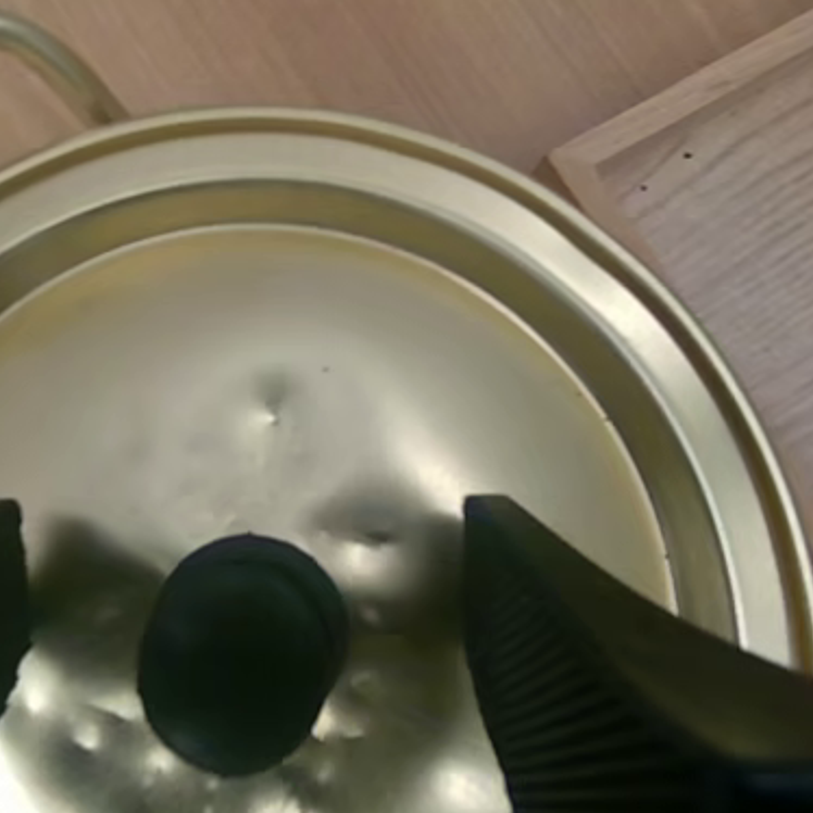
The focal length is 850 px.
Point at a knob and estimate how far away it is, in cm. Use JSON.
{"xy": [242, 655], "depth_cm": 10.2}
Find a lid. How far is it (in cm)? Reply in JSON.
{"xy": [277, 346], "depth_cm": 14.1}
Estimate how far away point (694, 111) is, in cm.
20.3
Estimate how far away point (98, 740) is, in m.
0.124
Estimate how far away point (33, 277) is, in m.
0.144
